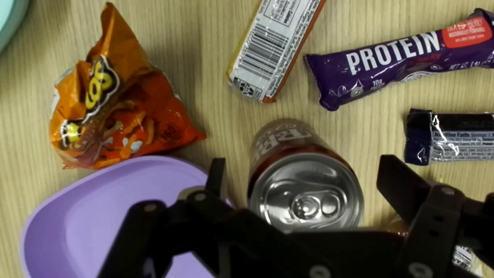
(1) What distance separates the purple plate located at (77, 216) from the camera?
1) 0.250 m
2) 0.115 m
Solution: 1)
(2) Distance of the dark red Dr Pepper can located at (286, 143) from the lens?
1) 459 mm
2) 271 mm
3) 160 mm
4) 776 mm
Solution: 3)
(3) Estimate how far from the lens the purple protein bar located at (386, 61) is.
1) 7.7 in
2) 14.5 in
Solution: 1)
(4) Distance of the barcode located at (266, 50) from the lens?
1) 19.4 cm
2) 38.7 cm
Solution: 1)
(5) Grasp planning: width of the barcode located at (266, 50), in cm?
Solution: 2.5 cm
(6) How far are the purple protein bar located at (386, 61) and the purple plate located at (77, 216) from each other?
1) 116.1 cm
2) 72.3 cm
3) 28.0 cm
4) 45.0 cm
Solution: 3)
